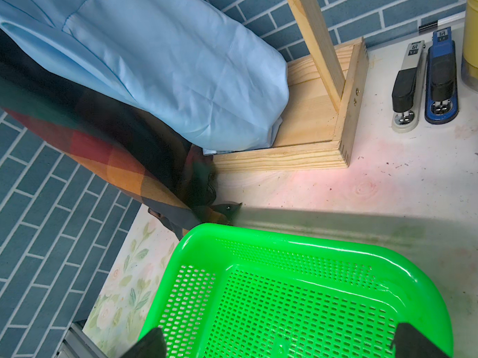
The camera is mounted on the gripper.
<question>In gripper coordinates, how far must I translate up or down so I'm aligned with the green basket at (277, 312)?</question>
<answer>21.1 cm down</answer>
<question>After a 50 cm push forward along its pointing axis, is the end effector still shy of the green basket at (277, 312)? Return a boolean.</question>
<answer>false</answer>
